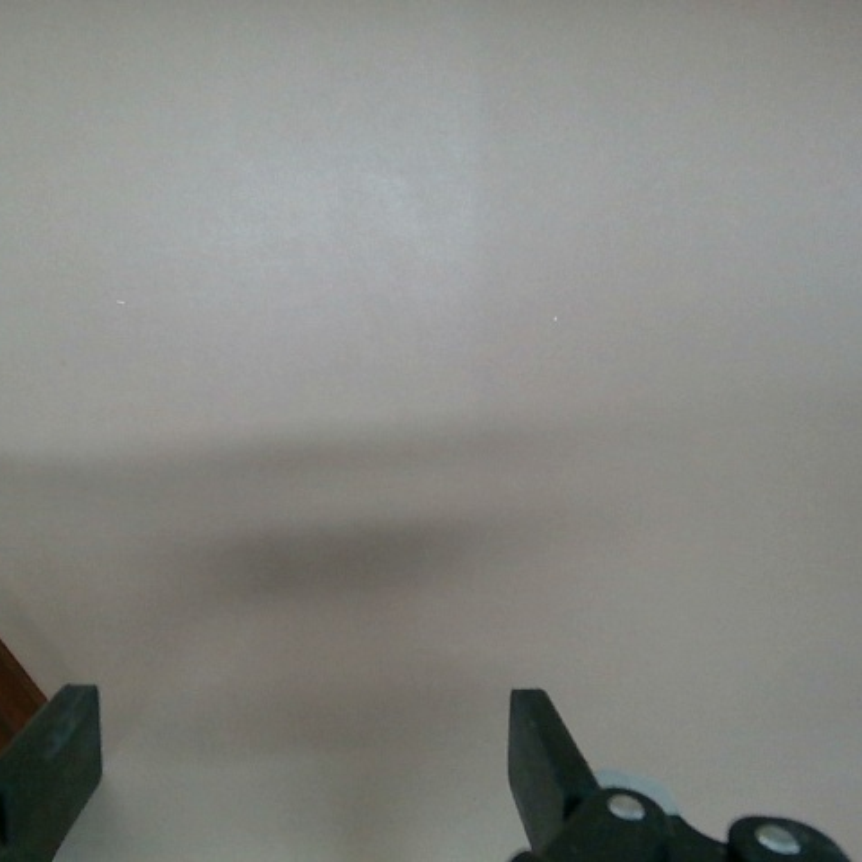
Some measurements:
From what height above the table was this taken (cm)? 54.6 centimetres
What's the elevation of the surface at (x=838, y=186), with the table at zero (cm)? 0.0 centimetres
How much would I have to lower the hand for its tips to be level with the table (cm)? 39.8 centimetres
